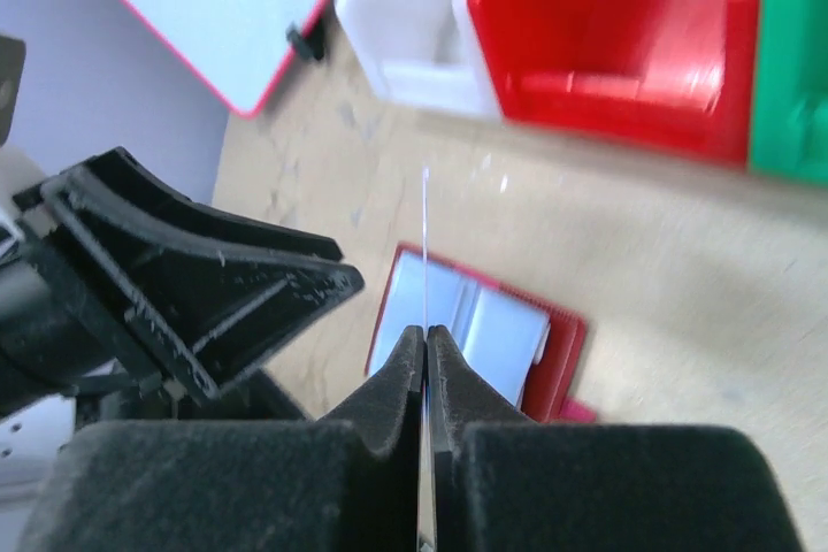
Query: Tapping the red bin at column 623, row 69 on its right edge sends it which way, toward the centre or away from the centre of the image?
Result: Toward the centre
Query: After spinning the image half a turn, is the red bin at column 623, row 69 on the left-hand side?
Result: Yes
